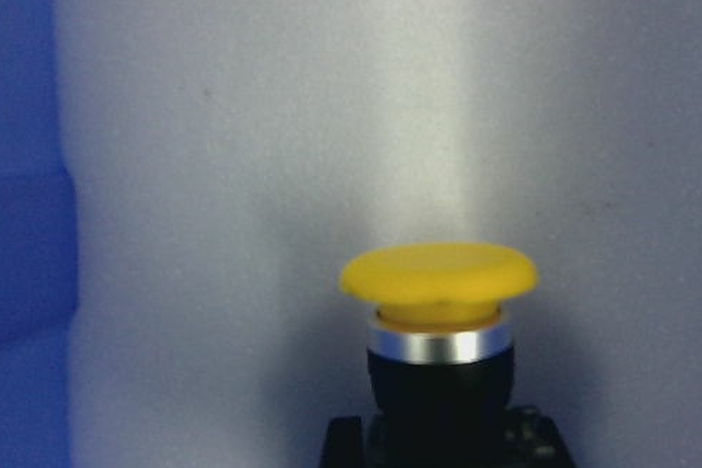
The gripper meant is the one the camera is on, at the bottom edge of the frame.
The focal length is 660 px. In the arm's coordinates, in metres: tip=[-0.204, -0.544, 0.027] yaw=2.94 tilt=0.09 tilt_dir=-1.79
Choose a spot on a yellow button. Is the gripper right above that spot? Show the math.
Yellow button: at (437, 285)
Spot straight below the gripper: (440, 458)
Offset right in the picture ≈ -0.002 m
Offset up in the picture ≈ 0.045 m
Picture right, in the arm's axes = (cos(yaw), sin(yaw)) = (cos(2.94), sin(2.94)) = (-0.980, 0.200)
Picture up, in the arm's axes = (-sin(yaw), cos(yaw)) = (-0.200, -0.980)
Move = offset right × picture right + offset up × picture up = -0.002 × (-0.980, 0.200) + 0.045 × (-0.200, -0.980) = (-0.007, -0.044) m
Target = tip + move = (-0.204, -0.544) + (-0.007, -0.044) = (-0.211, -0.588) m
Distance to move = √((-0.007)² + (-0.044)²) = 0.045 m
Lined up (within 0.02 m)? 0.045 ≥ 0.02, so no
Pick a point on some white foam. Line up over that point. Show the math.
White foam: at (318, 73)
Spot straight below the gripper: (440, 458)
Offset right in the picture ≈ -0.027 m
Offset up in the picture ≈ 0.092 m
Picture right, in the arm's axes = (cos(yaw), sin(yaw)) = (cos(2.94), sin(2.94)) = (-0.980, 0.200)
Picture up, in the arm's axes = (-sin(yaw), cos(yaw)) = (-0.200, -0.980)
Move = offset right × picture right + offset up × picture up = -0.027 × (-0.980, 0.200) + 0.092 × (-0.200, -0.980) = (0.008, -0.096) m
Target = tip + move = (-0.204, -0.544) + (0.008, -0.096) = (-0.196, -0.640) m
Distance to move = √(0.008² + (-0.096)²) = 0.096 m
Already lined up (within 0.02 m)? 0.096 ≥ 0.02, so no
